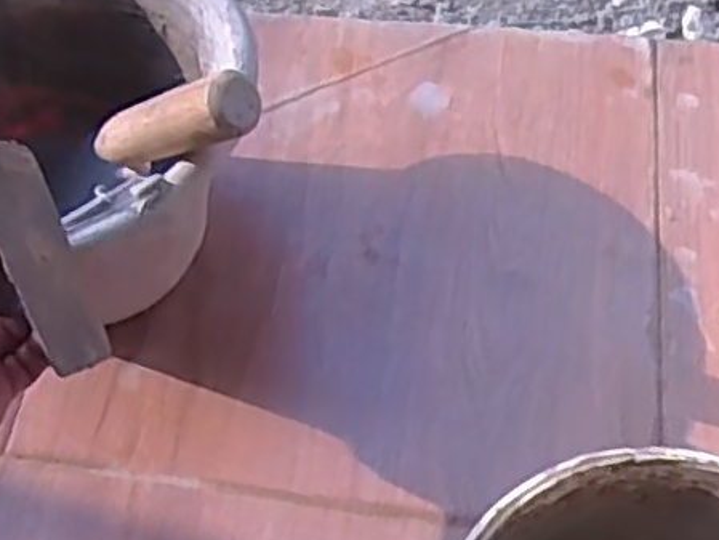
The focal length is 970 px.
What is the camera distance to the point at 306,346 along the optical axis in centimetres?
62.2

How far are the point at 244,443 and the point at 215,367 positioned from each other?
5.6 cm

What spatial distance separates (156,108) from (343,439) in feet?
0.755

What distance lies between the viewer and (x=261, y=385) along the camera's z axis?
0.613m

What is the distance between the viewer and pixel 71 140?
699mm

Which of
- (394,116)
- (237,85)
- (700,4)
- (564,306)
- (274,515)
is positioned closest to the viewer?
(237,85)

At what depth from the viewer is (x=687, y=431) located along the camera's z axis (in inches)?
22.90

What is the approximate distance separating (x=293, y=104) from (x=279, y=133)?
0.027 meters

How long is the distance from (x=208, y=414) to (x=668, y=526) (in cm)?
28.6

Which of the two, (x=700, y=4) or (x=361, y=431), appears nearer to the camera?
(x=361, y=431)

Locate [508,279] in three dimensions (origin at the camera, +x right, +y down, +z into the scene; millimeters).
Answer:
(96, 7, 637)

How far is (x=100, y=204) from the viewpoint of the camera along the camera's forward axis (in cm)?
48.6

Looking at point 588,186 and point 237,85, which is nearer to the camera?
point 237,85

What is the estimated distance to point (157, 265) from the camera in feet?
1.973

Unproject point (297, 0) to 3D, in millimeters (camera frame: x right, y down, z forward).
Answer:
(-53, -224, 812)

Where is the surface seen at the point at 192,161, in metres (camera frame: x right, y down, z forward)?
(-0.087, -0.057, 0.500)

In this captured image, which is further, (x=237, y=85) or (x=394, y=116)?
(x=394, y=116)

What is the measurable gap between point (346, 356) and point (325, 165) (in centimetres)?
14.4

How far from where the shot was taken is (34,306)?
15.23 inches

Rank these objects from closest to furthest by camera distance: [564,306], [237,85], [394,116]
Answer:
[237,85]
[564,306]
[394,116]

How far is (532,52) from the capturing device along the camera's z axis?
2.410ft

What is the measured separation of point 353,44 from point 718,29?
0.983 feet

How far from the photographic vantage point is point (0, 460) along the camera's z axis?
577 mm
